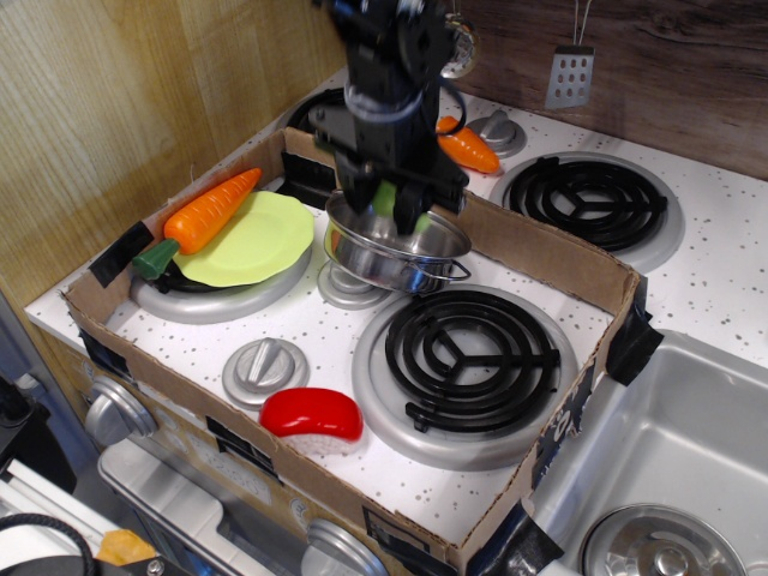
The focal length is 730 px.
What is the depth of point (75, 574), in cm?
26.8
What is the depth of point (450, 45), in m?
0.35
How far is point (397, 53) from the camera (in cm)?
33.3
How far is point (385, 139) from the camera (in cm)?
38.3
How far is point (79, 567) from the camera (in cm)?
27.0
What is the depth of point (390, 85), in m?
0.34
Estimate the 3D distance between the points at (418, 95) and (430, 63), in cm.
2.4
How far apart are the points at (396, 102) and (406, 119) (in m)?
0.01
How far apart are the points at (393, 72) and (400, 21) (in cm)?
3.6
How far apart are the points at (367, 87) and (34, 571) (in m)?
0.25
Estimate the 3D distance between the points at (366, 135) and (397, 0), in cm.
10.4
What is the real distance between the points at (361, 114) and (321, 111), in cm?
6.7
